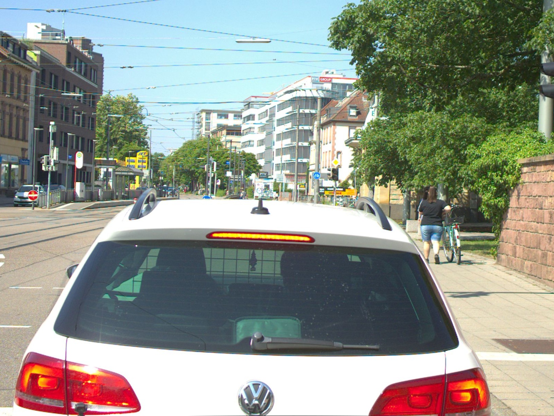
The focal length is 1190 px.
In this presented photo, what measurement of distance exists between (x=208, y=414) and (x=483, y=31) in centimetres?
2253

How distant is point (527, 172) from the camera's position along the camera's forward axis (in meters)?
21.2

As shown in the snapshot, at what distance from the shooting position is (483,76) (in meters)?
33.0

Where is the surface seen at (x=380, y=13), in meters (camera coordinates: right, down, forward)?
(2.24, -4.21, 25.85)

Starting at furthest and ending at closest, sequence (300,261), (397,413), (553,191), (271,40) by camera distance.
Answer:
(271,40) > (553,191) > (300,261) > (397,413)

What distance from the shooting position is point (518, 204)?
22145mm

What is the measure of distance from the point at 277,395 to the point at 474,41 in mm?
25676

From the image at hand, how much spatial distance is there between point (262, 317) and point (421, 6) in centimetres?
2312

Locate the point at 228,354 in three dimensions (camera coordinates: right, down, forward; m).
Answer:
(-0.15, 0.45, 3.66)

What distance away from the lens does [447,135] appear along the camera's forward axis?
3953 cm

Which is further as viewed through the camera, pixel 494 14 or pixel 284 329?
pixel 494 14

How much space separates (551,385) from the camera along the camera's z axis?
8.96 metres

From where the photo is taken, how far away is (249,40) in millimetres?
57900

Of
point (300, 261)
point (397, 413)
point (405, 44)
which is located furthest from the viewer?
point (405, 44)

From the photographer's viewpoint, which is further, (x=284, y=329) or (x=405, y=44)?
(x=405, y=44)

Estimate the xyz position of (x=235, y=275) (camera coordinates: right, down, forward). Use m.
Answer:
(-0.13, 0.21, 3.80)

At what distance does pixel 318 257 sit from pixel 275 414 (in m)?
0.61

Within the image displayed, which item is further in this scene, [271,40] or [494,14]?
[271,40]

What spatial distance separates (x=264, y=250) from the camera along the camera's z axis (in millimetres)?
3945

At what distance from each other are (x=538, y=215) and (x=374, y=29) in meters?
8.57

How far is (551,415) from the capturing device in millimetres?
7726

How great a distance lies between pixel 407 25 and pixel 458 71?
13.2ft

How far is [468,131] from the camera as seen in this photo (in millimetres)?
38647
